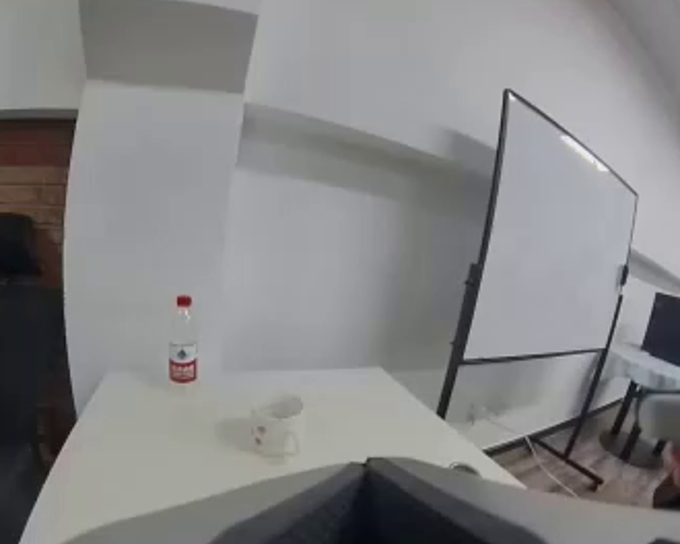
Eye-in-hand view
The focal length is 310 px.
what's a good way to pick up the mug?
grip it by the handle or around the sides and keep it upright.
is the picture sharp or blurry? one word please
blurry
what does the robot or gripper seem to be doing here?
it's probably about to pick up or move something on the table, though nothing is being held yet.
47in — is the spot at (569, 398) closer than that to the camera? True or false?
false
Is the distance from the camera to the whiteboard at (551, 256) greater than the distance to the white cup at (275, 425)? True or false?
true
